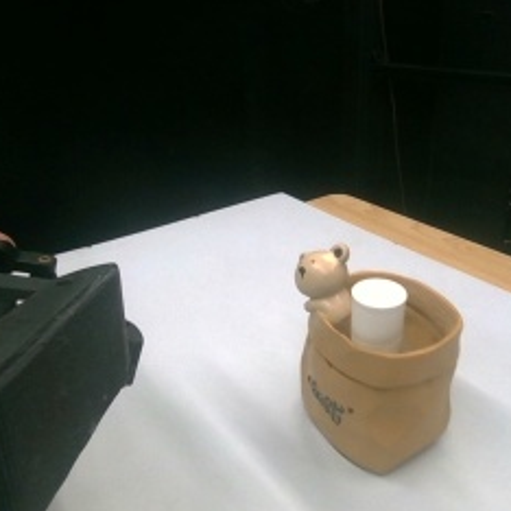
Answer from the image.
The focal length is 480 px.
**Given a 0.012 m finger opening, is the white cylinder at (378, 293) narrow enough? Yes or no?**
No

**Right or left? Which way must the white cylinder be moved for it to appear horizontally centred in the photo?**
left

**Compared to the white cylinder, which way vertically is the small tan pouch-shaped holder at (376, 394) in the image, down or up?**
down

